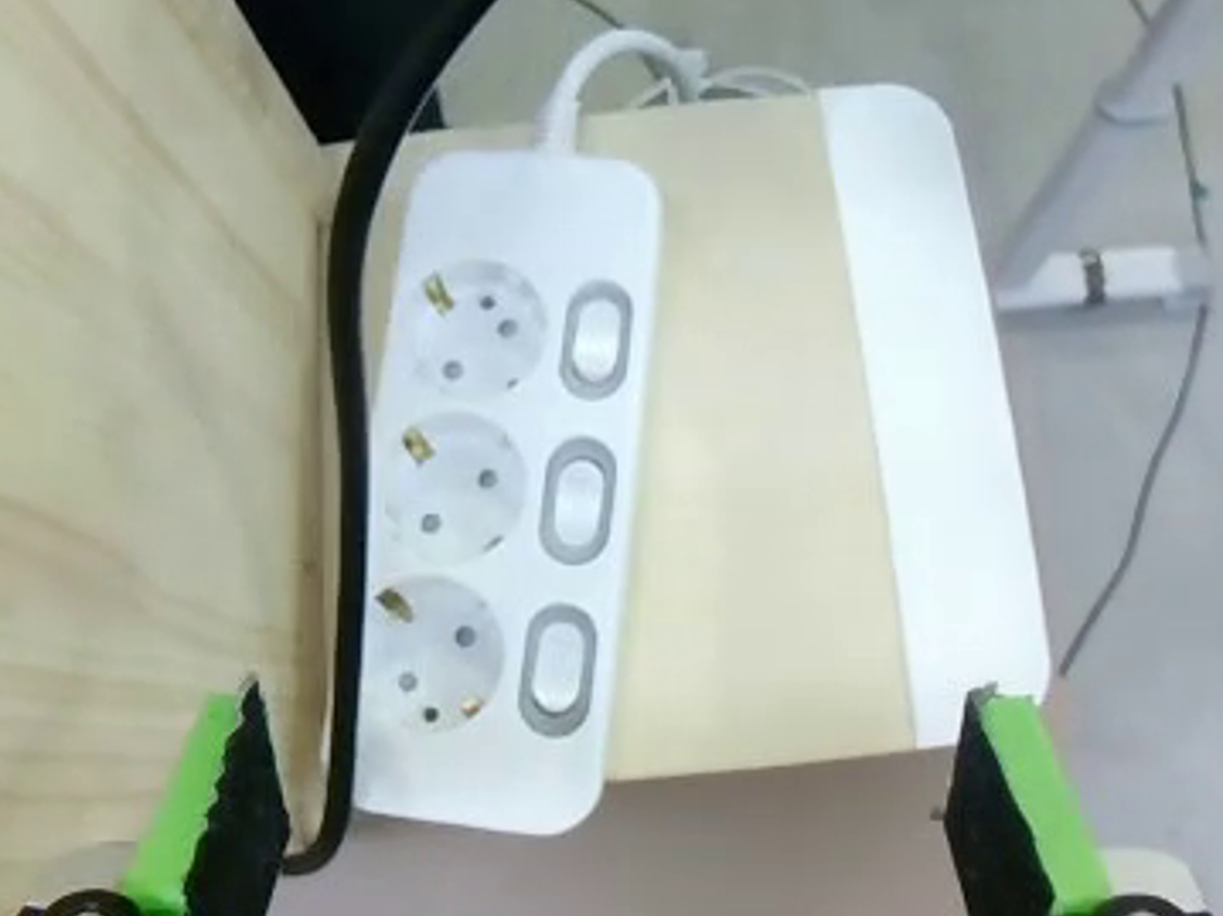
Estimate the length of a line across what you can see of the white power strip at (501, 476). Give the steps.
True size ≈ 17.6 cm
Opposite edges: (467, 826), (534, 156)
Size in the image = √((534 - 467)² + (826 - 156)²) = 673 px
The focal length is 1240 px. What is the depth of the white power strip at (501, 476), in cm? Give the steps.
Depth = focal length × true size / size in the image = 1240 × 17.6 / 673 = 32.4 cm
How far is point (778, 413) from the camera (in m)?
0.348
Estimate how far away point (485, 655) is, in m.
0.296
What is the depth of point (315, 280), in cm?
35.5
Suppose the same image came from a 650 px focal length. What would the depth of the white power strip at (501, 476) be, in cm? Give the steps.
Depth = focal length × true size / size in the image = 650 × 17.6 / 673 = 17.0 cm
